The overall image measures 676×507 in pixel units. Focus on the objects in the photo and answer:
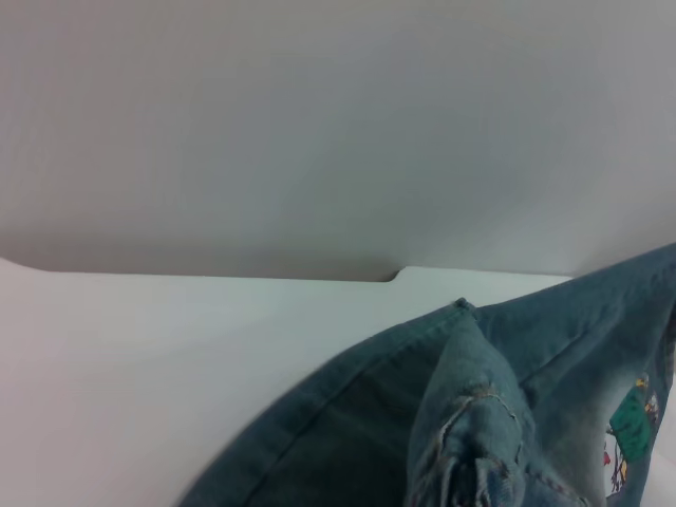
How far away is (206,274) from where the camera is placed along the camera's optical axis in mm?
461

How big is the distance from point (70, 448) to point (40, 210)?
5.35 inches

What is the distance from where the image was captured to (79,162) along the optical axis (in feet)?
1.128

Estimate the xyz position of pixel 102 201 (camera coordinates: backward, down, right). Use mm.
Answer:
(-369, -31, -129)

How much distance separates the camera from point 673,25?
21.01 inches

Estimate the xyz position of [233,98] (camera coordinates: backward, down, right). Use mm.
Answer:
(-359, -88, -53)

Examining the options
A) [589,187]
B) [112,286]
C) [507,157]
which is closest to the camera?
[112,286]

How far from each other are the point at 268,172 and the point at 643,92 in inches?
14.98

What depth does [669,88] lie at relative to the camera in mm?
611

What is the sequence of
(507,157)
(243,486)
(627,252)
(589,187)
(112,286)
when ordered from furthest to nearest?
(627,252)
(589,187)
(507,157)
(112,286)
(243,486)

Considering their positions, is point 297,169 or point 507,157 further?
point 507,157

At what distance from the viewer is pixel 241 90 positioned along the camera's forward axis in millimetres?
357

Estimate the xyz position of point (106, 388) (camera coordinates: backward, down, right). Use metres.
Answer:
(-0.321, 0.065, -0.111)

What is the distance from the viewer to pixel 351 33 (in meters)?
0.364

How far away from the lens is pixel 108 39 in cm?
30.1

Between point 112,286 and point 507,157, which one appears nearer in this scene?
point 112,286

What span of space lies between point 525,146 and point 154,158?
324mm

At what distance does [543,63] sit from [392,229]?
0.170 metres

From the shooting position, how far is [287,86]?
0.370 meters

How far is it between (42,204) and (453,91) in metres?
0.272

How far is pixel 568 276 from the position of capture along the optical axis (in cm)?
83.8

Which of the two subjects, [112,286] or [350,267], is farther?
[350,267]

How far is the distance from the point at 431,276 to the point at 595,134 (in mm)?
198
